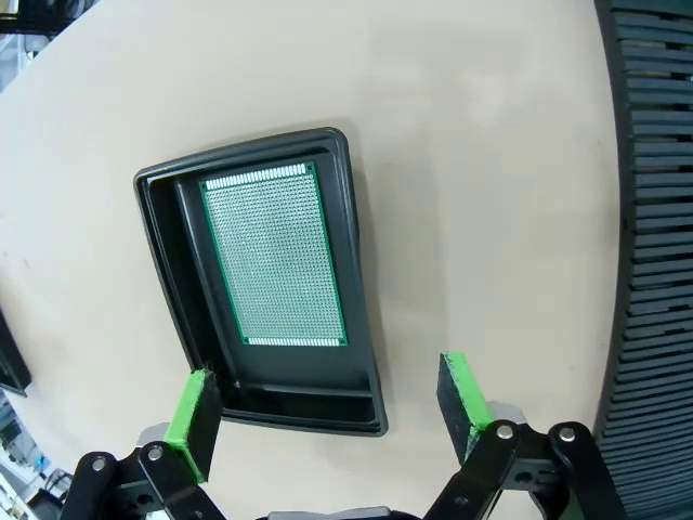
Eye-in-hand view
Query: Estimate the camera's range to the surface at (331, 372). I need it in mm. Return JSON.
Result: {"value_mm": 259}
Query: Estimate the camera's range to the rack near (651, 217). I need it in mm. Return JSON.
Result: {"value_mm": 156}
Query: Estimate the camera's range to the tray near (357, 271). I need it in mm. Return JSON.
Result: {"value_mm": 198}
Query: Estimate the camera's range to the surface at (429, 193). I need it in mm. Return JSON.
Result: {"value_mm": 202}
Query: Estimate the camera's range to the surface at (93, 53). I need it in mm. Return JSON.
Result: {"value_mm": 216}
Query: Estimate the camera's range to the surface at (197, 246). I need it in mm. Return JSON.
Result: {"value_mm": 250}
